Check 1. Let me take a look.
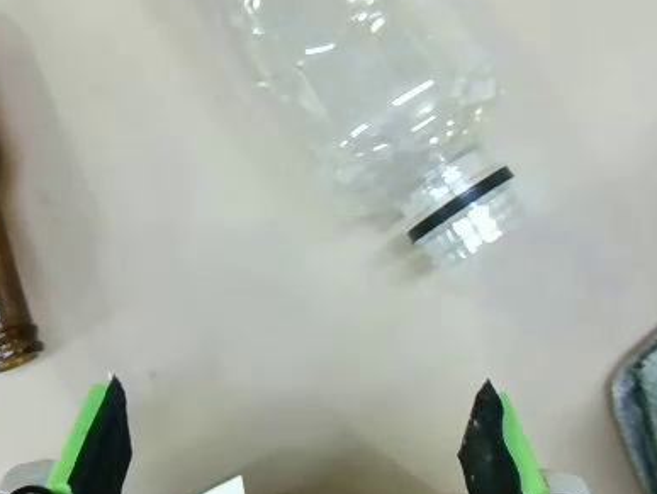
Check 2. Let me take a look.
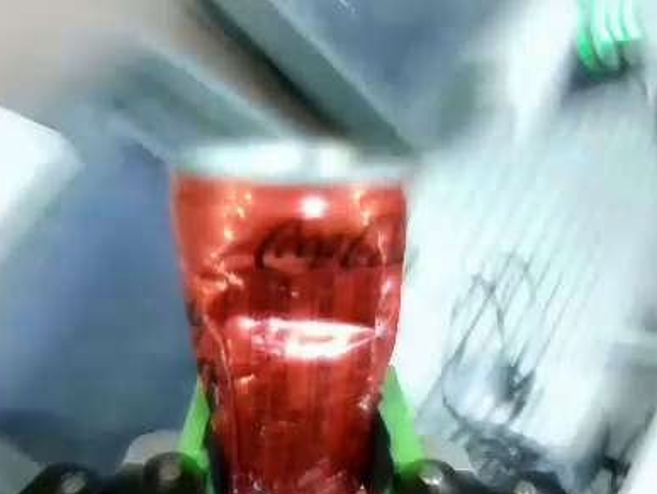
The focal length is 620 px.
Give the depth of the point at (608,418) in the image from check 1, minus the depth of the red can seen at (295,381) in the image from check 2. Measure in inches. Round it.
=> 5 inches
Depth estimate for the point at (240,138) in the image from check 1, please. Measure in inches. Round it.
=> about 10 inches
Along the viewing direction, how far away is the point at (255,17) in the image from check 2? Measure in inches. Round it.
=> about 14 inches
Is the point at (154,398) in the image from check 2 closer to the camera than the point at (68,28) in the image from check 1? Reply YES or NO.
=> NO
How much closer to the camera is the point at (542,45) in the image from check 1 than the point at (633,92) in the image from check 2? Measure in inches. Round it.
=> 23 inches
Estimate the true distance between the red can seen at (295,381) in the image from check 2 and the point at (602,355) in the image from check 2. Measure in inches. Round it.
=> about 32 inches
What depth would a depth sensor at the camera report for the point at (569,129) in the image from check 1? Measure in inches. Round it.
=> about 10 inches
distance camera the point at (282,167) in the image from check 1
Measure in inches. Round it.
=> about 10 inches
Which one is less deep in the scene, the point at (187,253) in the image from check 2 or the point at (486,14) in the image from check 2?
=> the point at (187,253) in the image from check 2
